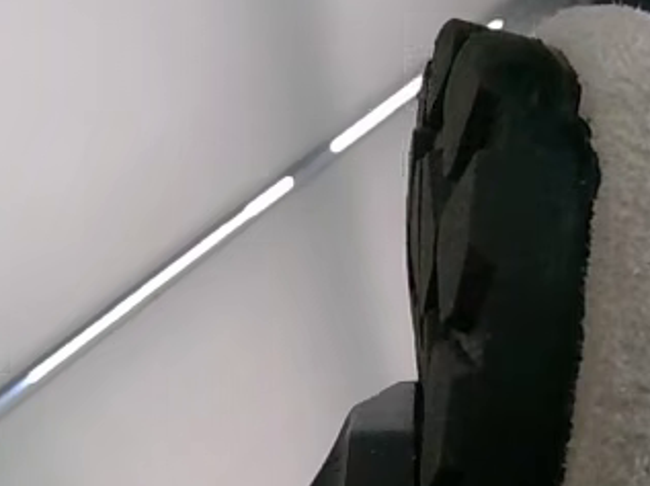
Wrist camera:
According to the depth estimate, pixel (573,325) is 60 millimeters from the camera.
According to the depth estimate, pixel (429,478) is 63 millimeters from the camera.
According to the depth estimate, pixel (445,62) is 86 millimeters from the camera.
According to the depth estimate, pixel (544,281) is 60 millimeters from the camera.
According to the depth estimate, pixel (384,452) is 75 millimeters from the camera.
